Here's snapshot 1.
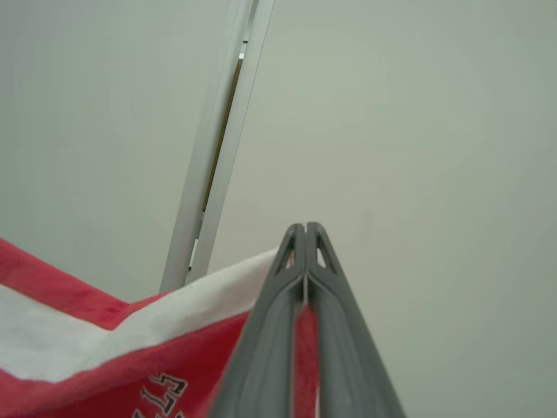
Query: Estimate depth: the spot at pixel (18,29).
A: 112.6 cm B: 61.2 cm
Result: B
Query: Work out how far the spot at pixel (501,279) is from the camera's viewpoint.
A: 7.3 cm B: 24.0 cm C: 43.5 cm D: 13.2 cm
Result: C
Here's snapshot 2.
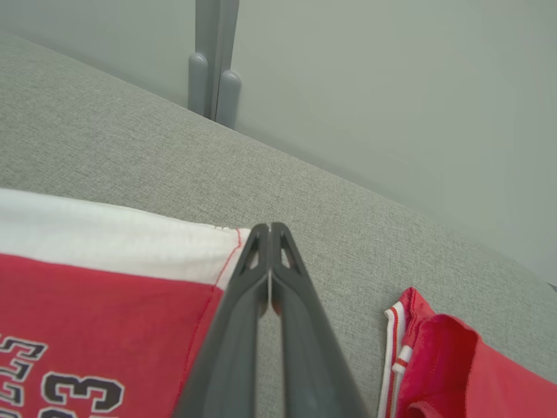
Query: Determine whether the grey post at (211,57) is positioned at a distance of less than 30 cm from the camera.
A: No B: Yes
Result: A
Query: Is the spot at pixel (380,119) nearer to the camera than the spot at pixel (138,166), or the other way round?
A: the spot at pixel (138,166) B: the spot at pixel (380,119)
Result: A
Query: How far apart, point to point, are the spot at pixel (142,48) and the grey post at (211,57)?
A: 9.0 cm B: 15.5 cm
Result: B
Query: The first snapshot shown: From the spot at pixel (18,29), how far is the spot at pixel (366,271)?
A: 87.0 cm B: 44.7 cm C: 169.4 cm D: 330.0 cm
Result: A
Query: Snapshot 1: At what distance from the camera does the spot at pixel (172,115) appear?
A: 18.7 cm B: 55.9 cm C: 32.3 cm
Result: B
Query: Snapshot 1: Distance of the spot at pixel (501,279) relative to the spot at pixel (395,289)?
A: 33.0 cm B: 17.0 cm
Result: B
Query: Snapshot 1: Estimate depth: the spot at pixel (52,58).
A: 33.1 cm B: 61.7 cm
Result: B
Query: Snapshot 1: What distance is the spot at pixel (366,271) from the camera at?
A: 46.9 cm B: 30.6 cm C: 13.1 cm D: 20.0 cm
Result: A
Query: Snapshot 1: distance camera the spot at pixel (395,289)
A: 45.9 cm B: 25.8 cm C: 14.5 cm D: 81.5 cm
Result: A
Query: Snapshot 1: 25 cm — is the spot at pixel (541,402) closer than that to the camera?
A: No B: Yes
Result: A
